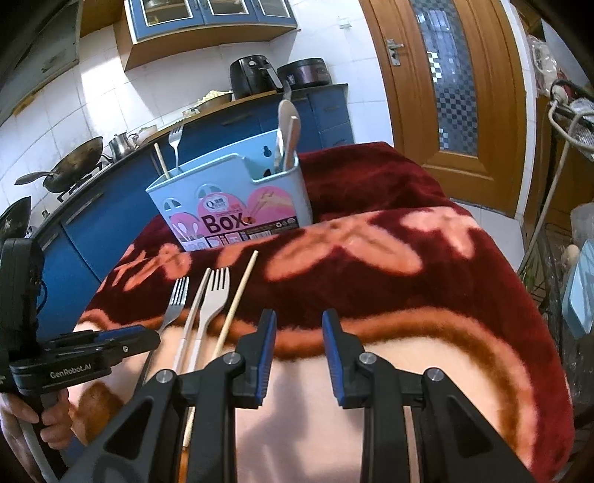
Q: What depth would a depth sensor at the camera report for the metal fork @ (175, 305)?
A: Somewhere near 20.8 cm.
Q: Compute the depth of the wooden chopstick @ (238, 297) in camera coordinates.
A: About 19.0 cm.
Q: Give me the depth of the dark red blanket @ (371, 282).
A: Looks like 16.8 cm.
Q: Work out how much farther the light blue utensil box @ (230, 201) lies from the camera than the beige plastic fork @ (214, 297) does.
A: About 3.8 cm further away.
